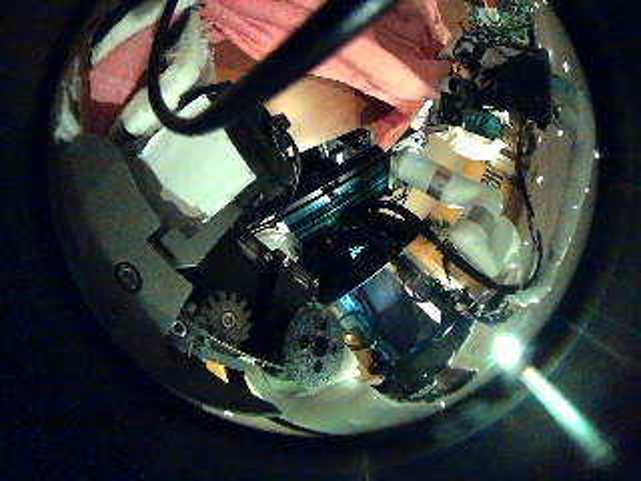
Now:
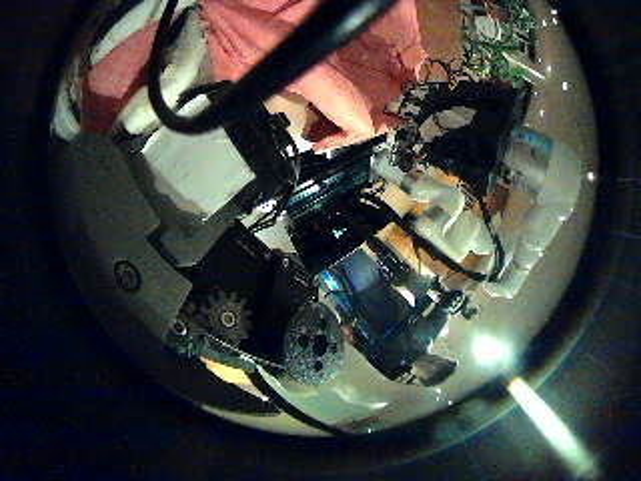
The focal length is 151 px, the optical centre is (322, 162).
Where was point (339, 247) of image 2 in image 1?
[357, 267]
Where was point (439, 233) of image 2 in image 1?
[476, 241]
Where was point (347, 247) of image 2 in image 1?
[368, 269]
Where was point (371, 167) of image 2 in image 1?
[391, 169]
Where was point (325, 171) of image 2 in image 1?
[336, 178]
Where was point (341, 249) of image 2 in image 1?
[361, 270]
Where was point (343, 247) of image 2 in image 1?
[363, 268]
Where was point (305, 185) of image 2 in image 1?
[314, 195]
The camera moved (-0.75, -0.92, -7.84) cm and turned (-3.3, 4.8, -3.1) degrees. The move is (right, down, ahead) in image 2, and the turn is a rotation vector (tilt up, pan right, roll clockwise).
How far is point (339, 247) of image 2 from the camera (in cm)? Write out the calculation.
In image 1: (357, 267)
Lens distortion: too large to triangulate
Depth: about 43.9 cm
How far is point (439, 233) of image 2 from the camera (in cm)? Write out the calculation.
In image 1: (476, 241)
Lens distortion: too large to triangulate
Depth: about 31.5 cm
